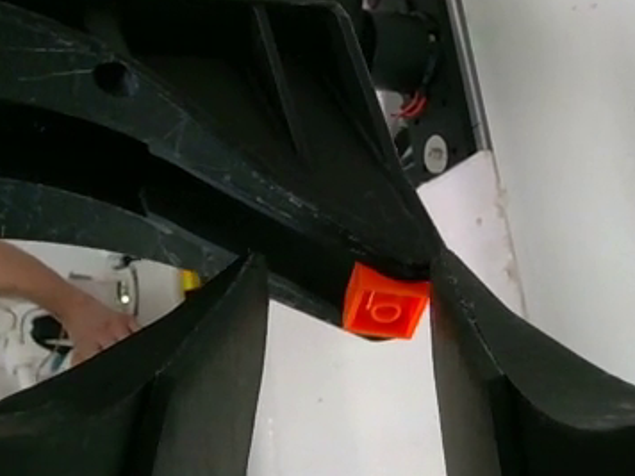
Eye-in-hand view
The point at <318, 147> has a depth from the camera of 16.4 cm.
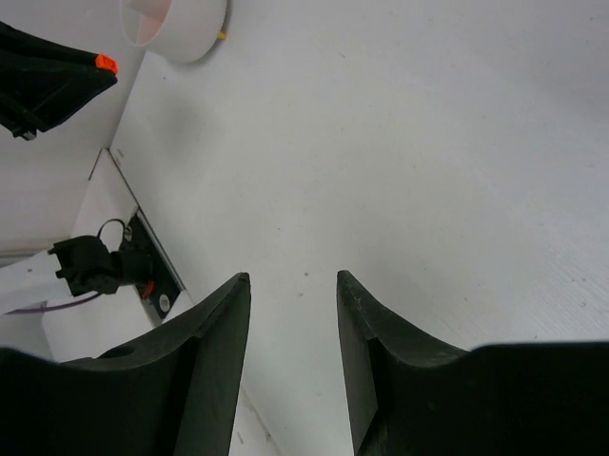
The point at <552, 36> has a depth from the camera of 29.0 cm.
